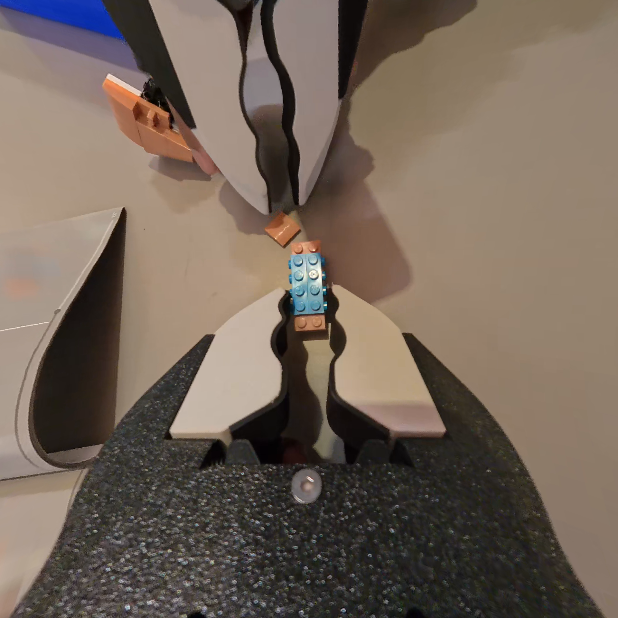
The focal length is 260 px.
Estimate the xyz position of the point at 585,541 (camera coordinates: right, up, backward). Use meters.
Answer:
(0.117, -0.099, -0.110)

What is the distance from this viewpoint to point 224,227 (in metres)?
0.17

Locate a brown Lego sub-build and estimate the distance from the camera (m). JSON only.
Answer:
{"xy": [147, 123], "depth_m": 0.153}

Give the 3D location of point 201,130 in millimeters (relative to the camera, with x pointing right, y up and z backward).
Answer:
(-46, 77, -112)

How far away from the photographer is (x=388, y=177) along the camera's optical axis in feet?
0.54

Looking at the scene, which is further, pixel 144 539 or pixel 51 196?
pixel 51 196

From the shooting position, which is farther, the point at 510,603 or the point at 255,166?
the point at 255,166

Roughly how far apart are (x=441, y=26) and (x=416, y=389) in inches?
10.46

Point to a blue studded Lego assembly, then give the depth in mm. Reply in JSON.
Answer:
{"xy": [307, 284], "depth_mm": 134}

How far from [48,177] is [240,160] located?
18.9 cm

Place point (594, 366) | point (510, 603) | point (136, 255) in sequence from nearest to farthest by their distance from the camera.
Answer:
point (510, 603), point (594, 366), point (136, 255)

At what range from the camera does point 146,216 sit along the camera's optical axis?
0.18 m

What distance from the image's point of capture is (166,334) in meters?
0.16

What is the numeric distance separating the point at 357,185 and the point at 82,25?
0.30 meters

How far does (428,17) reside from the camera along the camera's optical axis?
7.60 inches

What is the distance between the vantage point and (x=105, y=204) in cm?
18.8

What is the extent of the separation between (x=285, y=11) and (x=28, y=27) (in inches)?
13.76

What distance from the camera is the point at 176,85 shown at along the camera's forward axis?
0.10 m

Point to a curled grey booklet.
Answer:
(66,301)

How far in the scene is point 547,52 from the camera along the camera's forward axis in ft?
0.57
